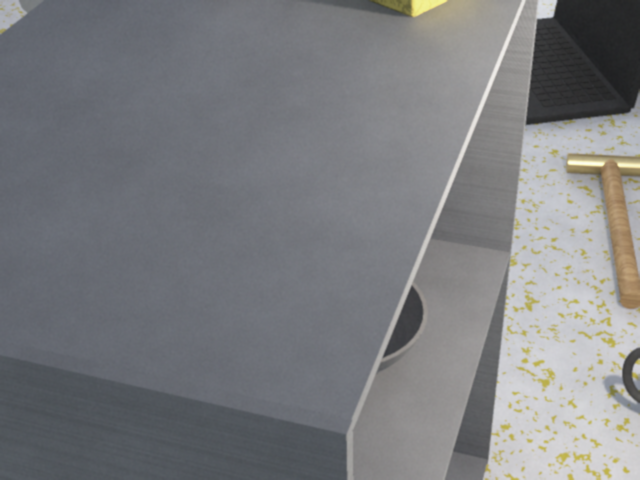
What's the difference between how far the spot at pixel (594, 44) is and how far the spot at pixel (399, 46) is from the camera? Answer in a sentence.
In this image, the spot at pixel (594, 44) is behind the spot at pixel (399, 46) by roughly 102.1 cm.

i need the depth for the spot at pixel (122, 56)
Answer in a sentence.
Measured from the camera, the spot at pixel (122, 56) is 56.6 cm away.

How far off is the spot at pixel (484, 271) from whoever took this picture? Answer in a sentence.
The photo places the spot at pixel (484, 271) at a depth of 80.4 cm.

